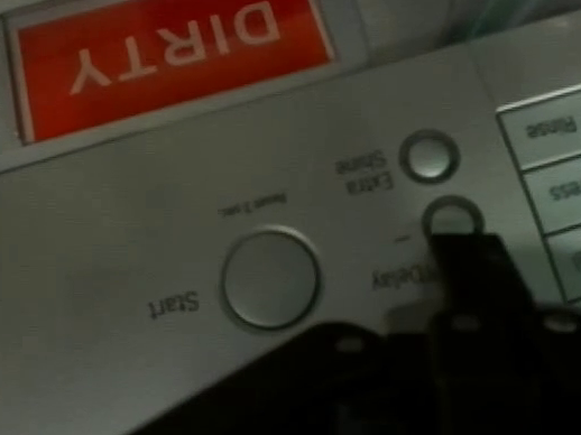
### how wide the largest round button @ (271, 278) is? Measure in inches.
0.9 inches

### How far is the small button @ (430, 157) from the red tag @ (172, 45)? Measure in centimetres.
7.2 centimetres

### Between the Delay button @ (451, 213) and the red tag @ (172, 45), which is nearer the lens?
The Delay button

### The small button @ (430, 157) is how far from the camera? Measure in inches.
7.3 inches

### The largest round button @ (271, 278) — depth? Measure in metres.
0.178 metres

